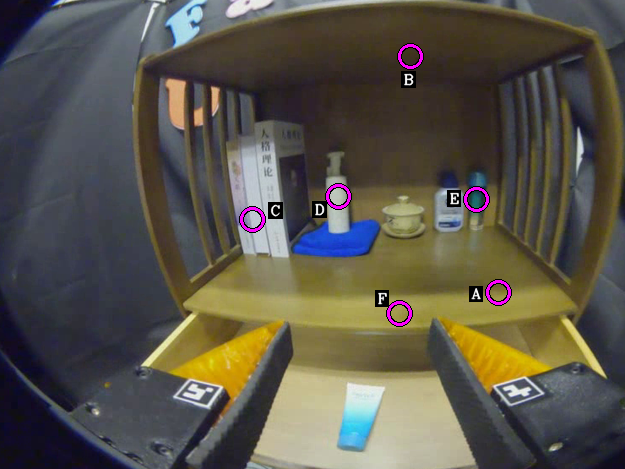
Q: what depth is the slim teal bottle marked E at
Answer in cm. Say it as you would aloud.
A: Forty-nine centimetres.
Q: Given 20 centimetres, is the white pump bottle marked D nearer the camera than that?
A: Nope.
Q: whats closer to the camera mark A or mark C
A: Mark A.
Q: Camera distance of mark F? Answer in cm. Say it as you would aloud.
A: Twenty-nine centimetres.
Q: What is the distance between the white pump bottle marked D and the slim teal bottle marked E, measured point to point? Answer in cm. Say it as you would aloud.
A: Twenty-nine centimetres.
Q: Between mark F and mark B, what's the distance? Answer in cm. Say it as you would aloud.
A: Forty-two centimetres.
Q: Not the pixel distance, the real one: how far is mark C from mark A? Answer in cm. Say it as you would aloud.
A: Forty-two centimetres.
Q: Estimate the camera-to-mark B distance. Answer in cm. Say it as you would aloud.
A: Thirty-one centimetres.
